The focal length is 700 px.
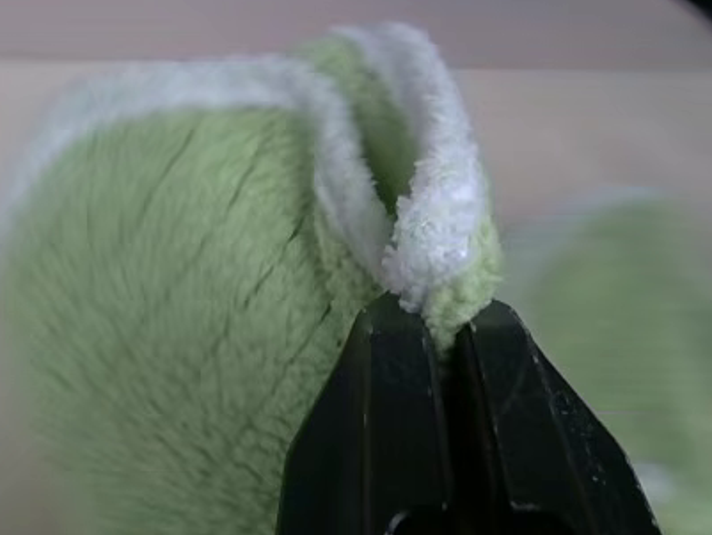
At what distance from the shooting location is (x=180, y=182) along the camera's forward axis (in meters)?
0.112

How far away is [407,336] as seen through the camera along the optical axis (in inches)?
2.99

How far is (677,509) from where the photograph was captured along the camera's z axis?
0.681 feet

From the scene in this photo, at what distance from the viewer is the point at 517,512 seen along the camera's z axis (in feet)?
0.198

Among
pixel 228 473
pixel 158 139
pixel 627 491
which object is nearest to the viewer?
pixel 627 491

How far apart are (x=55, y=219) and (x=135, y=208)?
0.015 m

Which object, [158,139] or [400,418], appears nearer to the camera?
[400,418]

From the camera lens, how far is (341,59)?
0.382 feet

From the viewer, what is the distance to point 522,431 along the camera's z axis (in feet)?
0.218

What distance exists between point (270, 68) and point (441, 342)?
0.217 ft

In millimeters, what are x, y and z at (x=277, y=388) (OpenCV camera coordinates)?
(-11, 17, 97)

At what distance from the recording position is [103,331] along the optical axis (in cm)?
11.0

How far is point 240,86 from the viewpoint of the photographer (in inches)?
4.80

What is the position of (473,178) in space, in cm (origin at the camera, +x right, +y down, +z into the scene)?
(1.5, -1.1, 8.9)

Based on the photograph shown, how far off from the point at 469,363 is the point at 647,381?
0.195 metres

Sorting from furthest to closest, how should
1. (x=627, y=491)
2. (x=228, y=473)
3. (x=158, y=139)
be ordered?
(x=158, y=139) → (x=228, y=473) → (x=627, y=491)

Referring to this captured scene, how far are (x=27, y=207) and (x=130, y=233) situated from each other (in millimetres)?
21

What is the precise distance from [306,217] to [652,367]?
0.189m

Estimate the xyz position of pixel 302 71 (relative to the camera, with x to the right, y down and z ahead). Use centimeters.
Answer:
(-0.9, -3.3, 11.9)

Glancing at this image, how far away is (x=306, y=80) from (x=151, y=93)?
28 mm

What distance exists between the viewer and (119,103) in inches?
4.82

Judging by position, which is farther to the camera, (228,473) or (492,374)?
(228,473)

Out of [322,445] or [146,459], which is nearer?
[322,445]
